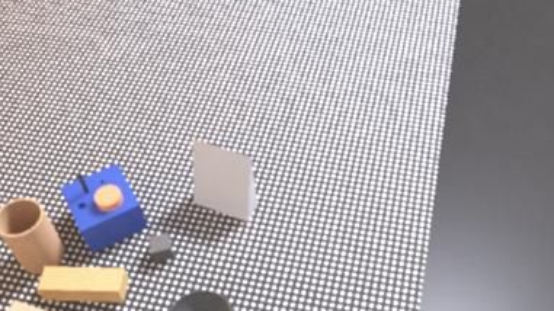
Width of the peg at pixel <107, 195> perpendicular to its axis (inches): 1.4
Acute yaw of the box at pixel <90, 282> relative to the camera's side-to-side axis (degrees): 4
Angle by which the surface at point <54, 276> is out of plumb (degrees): 90
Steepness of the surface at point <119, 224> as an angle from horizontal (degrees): 90
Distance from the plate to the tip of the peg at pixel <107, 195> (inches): 0.5
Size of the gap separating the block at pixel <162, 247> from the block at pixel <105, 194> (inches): 1.4
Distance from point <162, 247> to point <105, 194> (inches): 4.3
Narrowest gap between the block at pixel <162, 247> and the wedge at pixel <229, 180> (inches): 3.0
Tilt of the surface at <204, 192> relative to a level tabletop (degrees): 73
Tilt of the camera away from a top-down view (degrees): 41
